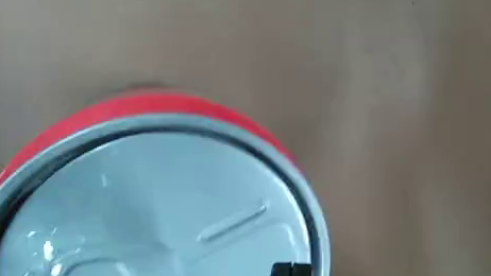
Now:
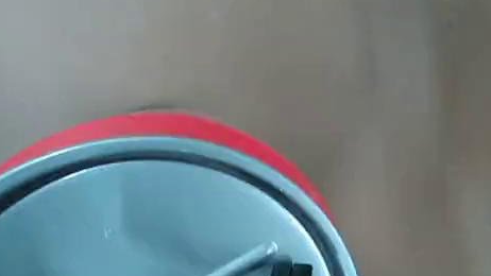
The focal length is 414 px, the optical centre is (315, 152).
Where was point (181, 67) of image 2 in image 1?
[174, 50]
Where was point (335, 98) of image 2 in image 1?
[309, 86]
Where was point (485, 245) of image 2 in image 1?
[430, 223]
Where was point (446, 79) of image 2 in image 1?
[407, 76]
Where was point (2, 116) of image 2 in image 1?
[7, 84]
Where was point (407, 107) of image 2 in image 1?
[372, 99]
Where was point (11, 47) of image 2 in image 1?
[18, 21]
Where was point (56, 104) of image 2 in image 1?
[58, 76]
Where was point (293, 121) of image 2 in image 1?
[272, 105]
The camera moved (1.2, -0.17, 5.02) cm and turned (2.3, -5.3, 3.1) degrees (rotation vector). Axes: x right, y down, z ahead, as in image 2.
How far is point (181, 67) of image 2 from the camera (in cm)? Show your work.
Same point in image 1: (174, 50)
Lens distortion: small
Without the rotation = (174, 50) rotated by (-2.3, 5.3, -3.1) degrees = (212, 76)
Disparity in x = 212 - 181 = 31 px
Pixels from centre = 212 - 315 = -103 px
Depth = (focal length * move right - pixels from centre * move ahead) / disparity = (414 * 1.2 - (-103) * 5.02) / 31 = (496.8 - (-517.06)) / 31 = 1013.86 / 31 = 32.7 cm
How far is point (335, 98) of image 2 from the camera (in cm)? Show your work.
Same point in image 1: (309, 86)
Lens distortion: small
Without the rotation = (309, 86) rotated by (-2.3, 5.3, -3.1) degrees = (344, 102)
Disparity in x = 344 - 335 = 9 px, too small to triangulate
Estimated depth ≈ 37.3 cm
